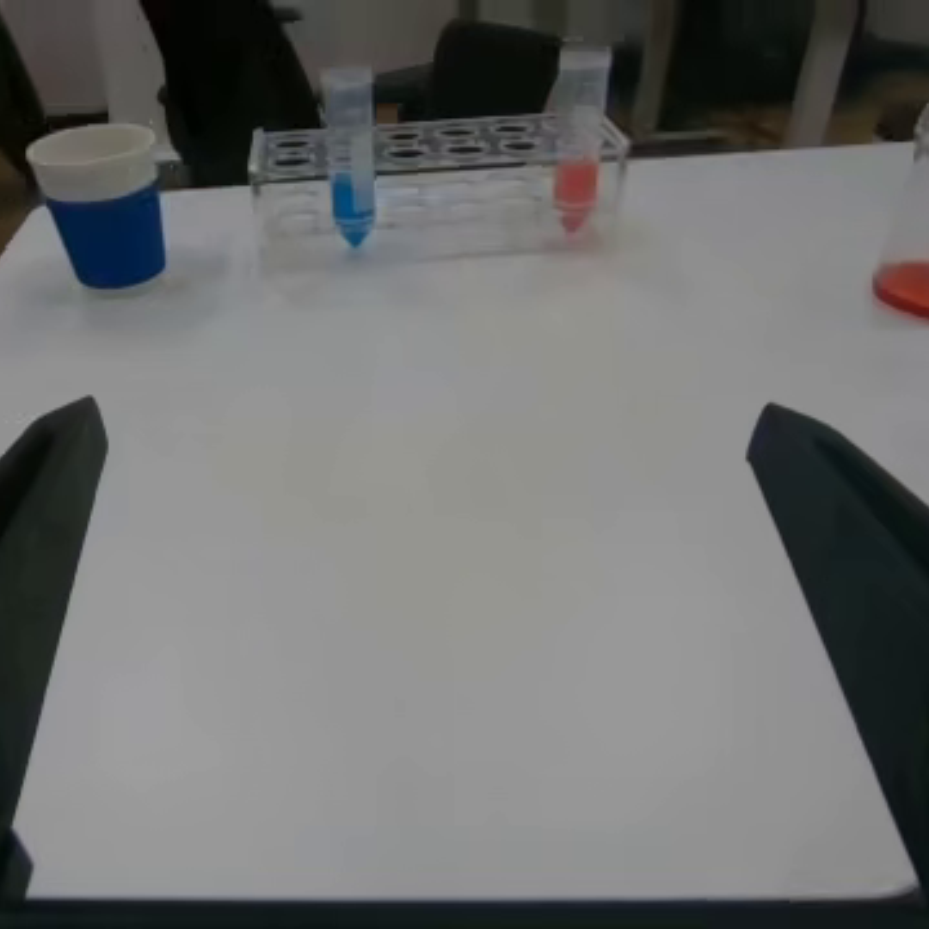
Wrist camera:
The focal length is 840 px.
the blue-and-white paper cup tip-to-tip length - 10.3 cm
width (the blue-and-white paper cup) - 6.3 cm
